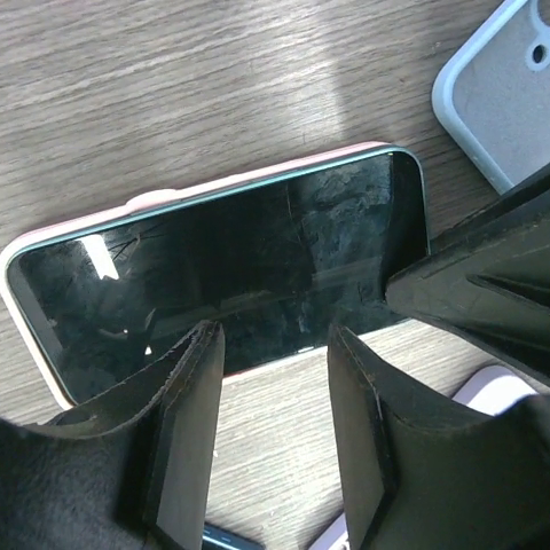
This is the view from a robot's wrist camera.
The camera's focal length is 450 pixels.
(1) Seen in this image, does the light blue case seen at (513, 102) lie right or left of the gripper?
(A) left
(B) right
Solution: B
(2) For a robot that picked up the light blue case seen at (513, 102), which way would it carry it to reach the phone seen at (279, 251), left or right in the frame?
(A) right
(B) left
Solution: B
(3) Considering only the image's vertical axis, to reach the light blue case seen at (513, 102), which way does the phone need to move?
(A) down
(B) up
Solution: B
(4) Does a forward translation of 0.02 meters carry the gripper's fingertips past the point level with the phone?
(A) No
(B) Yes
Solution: A
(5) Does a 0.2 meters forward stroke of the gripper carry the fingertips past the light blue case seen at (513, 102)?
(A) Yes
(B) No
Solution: A
